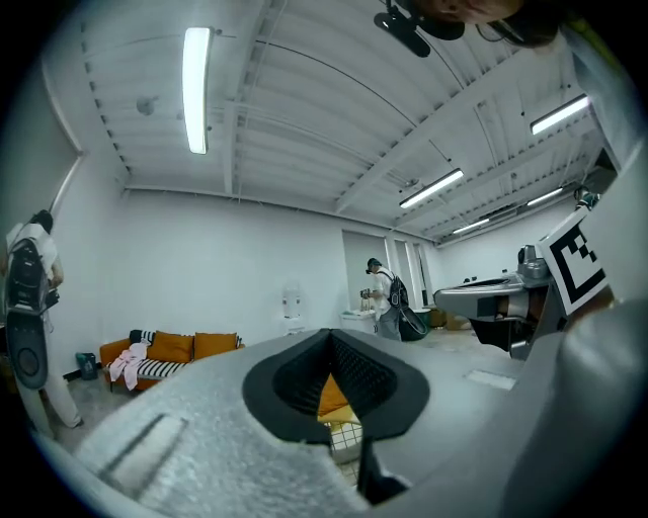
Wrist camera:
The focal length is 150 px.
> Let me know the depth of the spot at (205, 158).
155.2 centimeters.
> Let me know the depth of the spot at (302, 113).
126.7 centimeters.
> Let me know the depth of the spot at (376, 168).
201.9 centimeters.
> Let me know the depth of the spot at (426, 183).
242.1 centimeters.
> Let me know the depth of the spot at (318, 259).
273.4 centimeters.
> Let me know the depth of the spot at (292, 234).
262.1 centimeters.
